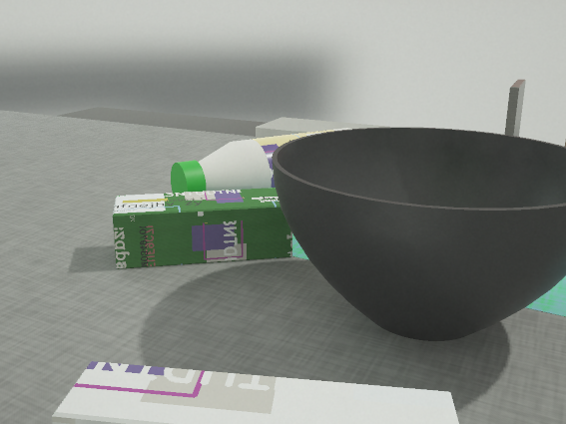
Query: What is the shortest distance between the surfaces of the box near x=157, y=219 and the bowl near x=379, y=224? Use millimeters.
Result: 26
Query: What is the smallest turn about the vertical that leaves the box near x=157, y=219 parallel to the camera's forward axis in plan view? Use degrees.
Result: 78
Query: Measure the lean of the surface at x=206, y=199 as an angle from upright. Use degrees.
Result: 90
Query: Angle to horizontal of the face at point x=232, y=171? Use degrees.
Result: 63
